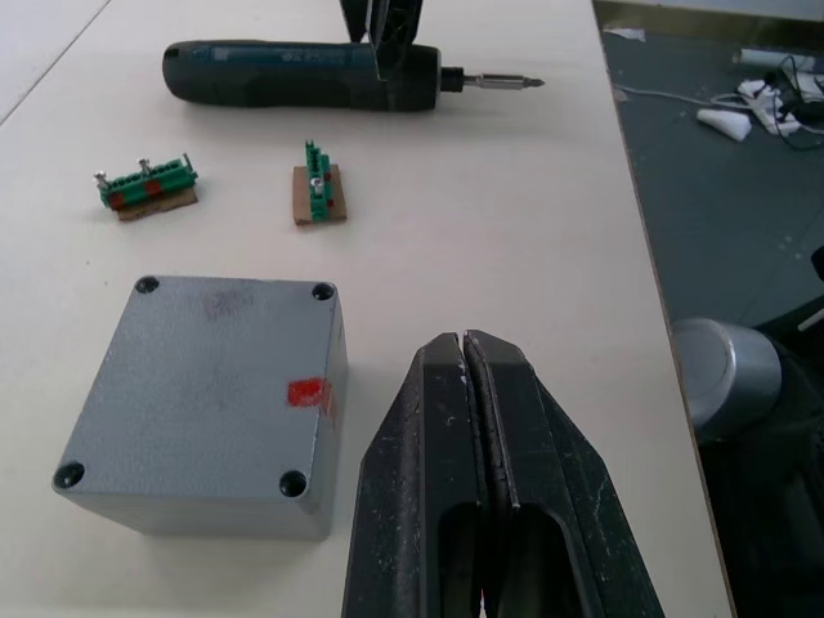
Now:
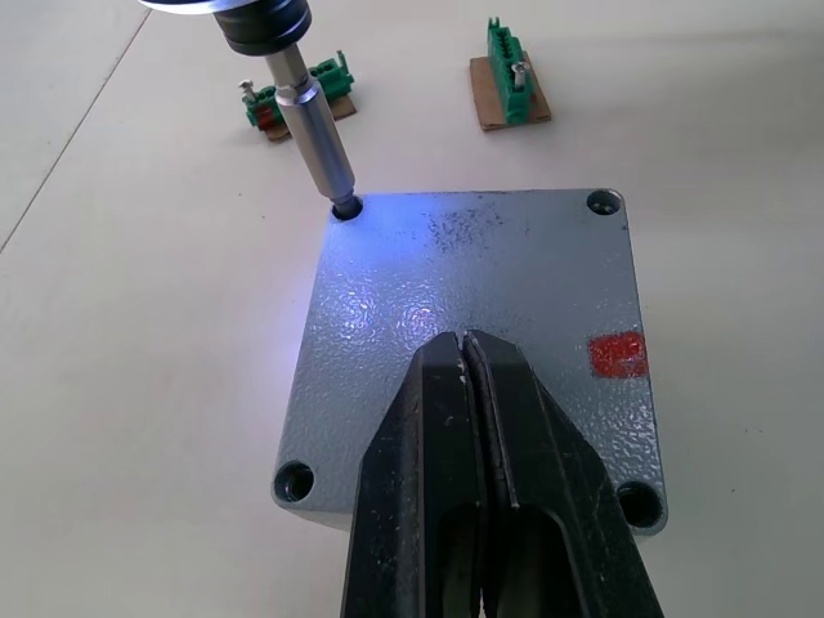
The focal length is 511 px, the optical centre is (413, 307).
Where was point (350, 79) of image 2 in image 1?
[194, 175]
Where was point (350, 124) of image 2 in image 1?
[191, 211]
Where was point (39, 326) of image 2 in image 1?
out of view
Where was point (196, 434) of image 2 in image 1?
[16, 463]
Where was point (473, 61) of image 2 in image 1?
[296, 168]
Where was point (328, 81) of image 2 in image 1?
[174, 176]
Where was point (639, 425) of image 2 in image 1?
[307, 438]
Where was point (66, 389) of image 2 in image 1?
out of view
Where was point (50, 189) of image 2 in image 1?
out of view
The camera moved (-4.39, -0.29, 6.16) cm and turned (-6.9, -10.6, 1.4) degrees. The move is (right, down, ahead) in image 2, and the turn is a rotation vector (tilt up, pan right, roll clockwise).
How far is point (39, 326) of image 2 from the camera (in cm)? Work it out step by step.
Match in image 1: out of view, so can't triangulate
Estimated depth ≈ 19.7 cm
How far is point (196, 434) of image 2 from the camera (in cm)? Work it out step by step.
Match in image 1: (16, 463)
Lens distortion: too large to triangulate
Estimated depth ≈ 16.4 cm
